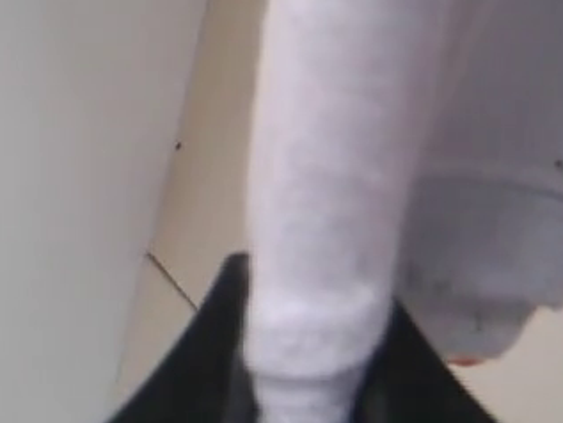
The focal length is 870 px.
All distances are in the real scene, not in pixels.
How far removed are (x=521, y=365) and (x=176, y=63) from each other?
0.378 meters

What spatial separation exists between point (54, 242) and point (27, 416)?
18.2cm

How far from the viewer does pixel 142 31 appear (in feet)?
2.307

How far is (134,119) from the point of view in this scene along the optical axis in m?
0.740

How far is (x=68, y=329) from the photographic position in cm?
81.3

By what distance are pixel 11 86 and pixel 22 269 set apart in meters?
0.168

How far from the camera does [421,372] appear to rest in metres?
0.089

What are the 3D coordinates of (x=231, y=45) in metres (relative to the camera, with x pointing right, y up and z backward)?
(-0.041, 0.136, -0.707)

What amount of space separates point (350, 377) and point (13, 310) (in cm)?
72.2

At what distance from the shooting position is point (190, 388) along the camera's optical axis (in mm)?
86

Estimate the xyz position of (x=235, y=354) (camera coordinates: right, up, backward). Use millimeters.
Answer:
(-5, -14, -91)

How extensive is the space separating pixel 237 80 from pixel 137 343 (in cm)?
30.8

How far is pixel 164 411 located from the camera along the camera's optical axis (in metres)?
0.082

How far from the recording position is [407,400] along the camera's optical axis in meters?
0.084

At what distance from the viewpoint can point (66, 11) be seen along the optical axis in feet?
2.156

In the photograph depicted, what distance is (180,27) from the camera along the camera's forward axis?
2.364ft

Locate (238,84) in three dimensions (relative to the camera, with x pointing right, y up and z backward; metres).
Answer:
(-0.035, 0.103, -0.706)
